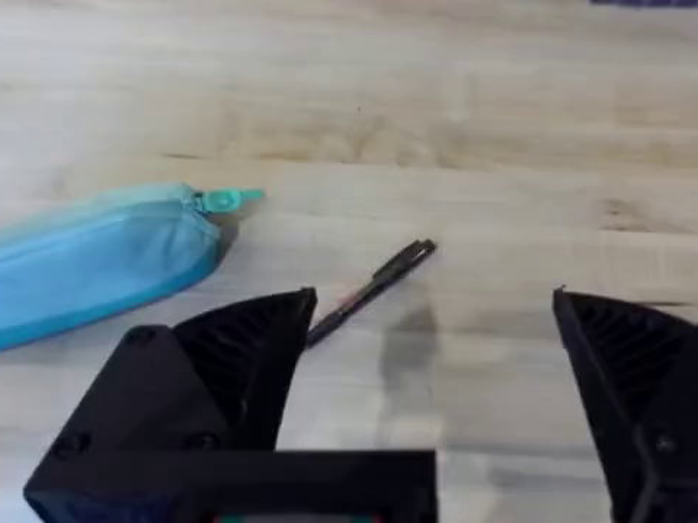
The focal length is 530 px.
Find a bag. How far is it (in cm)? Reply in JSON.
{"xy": [121, 249], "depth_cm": 36.2}
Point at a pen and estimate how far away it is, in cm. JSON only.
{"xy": [415, 253], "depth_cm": 42.1}
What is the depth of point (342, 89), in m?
0.459
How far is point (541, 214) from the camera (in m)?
0.433
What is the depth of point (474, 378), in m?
0.411
